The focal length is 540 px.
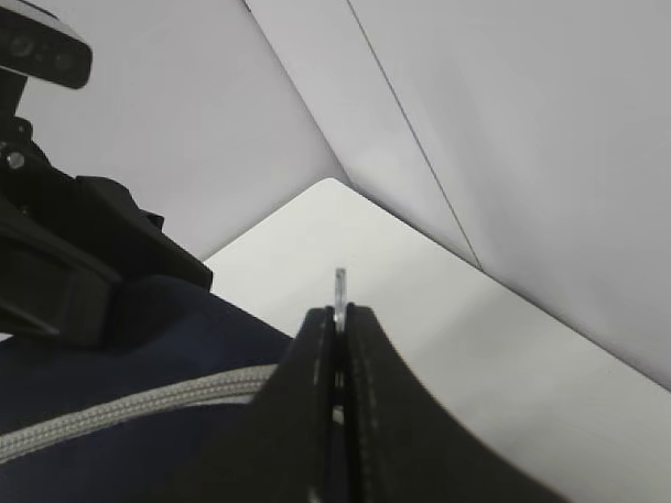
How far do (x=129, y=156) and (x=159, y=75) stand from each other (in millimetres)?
117

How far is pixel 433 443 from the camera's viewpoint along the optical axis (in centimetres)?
7.1

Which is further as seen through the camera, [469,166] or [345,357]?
[469,166]

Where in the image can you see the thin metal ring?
[339,288]

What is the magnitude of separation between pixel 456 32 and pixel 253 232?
0.605 m

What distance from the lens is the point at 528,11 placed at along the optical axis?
0.197 metres

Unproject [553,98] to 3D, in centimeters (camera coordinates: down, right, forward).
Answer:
(-6.2, 8.8, 21.6)

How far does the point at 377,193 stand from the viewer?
67.1 centimetres

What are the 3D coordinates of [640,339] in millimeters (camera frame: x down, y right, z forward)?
(45, 155, 276)

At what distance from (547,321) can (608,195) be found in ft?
0.514

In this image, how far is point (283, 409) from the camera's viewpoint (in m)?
0.080

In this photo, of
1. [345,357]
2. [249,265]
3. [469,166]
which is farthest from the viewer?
[249,265]

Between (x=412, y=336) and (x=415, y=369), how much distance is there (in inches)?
1.43

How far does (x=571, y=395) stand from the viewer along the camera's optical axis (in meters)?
0.308

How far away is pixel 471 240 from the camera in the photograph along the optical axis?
42.6 centimetres

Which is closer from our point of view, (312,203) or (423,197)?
(423,197)

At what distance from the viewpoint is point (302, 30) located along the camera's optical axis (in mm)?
518

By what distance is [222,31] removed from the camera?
0.721 meters
